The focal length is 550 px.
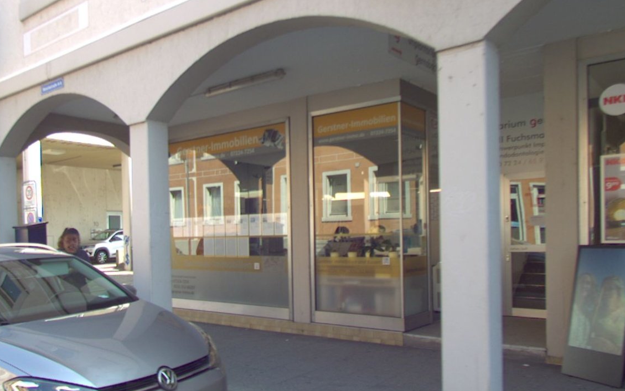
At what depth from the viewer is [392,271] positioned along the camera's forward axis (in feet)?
24.3

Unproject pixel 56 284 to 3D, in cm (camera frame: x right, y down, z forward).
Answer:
(-248, 83, 503)

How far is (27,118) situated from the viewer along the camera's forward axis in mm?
7072

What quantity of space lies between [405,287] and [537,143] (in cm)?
309

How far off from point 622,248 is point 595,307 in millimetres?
594

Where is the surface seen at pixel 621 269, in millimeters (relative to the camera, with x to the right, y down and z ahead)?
(2799, 686, 5631)

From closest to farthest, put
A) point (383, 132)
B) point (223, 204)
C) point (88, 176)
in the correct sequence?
point (383, 132) → point (223, 204) → point (88, 176)

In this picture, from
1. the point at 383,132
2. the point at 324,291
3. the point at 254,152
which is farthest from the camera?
the point at 254,152

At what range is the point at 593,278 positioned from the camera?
232 inches

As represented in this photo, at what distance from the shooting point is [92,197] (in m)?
25.3

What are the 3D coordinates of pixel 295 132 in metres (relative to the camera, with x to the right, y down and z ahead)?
(-0.26, -0.88, 8.17)

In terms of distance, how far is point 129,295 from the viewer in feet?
14.4

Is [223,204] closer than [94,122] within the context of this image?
No

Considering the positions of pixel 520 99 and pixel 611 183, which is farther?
pixel 520 99

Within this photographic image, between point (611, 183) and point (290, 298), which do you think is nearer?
point (611, 183)

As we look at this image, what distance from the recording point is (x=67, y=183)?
79.0ft

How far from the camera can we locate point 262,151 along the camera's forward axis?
8.54m

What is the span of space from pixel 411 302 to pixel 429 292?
1.99ft

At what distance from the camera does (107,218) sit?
25928 mm

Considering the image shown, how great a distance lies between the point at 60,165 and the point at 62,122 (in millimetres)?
16743

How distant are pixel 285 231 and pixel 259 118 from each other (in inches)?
68.0

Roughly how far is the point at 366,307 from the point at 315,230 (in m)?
1.25

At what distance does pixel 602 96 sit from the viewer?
620 centimetres
